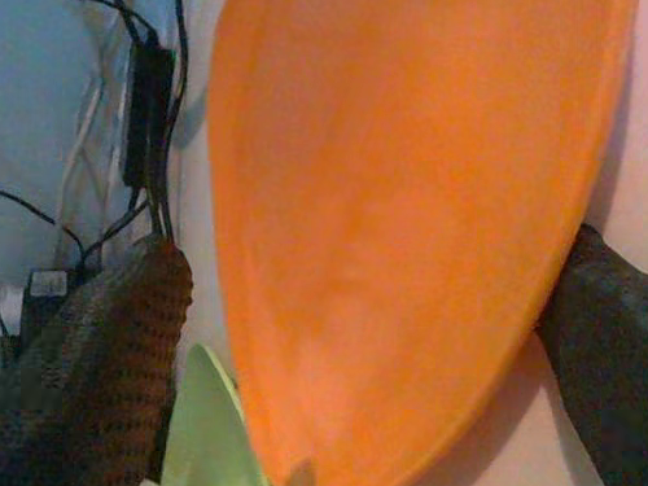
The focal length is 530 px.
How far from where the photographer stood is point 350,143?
167 millimetres

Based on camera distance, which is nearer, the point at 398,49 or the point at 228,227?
the point at 398,49

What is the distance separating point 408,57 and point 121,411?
11.3 cm

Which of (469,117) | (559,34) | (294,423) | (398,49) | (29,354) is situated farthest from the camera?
(294,423)

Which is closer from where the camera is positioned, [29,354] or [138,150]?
[29,354]

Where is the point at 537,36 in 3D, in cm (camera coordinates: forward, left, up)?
(9.6, -3.9, 3.8)

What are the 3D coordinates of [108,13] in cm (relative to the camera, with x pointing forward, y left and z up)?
(45.7, 19.2, 20.4)

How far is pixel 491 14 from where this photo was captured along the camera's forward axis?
116mm

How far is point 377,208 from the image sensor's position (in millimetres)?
150

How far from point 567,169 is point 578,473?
55mm

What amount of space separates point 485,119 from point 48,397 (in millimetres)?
94

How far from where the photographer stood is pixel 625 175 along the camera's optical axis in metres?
0.094

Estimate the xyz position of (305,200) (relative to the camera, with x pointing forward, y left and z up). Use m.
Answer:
(0.194, 0.007, 0.016)

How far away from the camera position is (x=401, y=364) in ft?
0.421

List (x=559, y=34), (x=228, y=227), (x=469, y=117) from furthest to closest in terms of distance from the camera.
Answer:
(x=228, y=227) > (x=469, y=117) > (x=559, y=34)

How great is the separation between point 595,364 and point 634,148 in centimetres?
4.0

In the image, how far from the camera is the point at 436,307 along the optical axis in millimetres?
119

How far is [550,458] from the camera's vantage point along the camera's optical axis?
10.2cm

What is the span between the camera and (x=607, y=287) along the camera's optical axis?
0.246 feet

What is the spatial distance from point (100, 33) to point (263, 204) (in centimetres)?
34.2

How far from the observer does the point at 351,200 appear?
0.164 meters

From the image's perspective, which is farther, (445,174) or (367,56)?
(367,56)

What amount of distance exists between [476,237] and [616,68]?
0.039 metres
